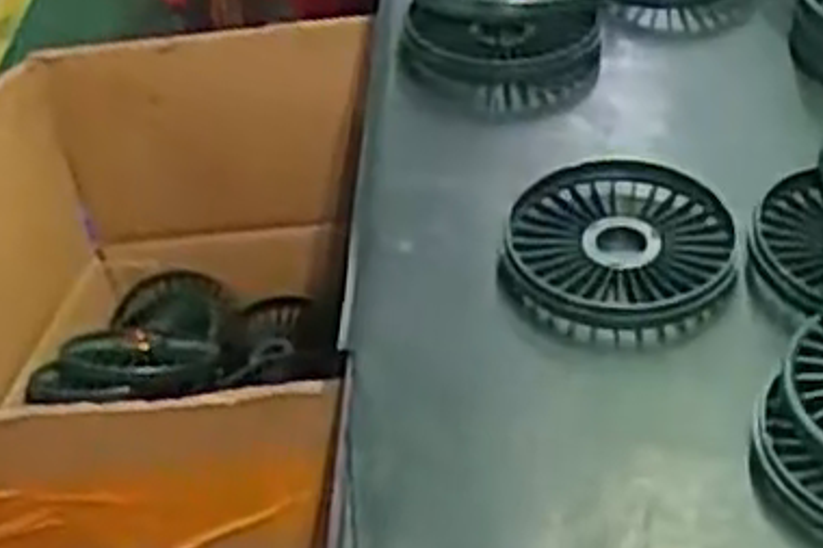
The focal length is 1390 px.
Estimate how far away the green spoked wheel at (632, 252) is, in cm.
52.0
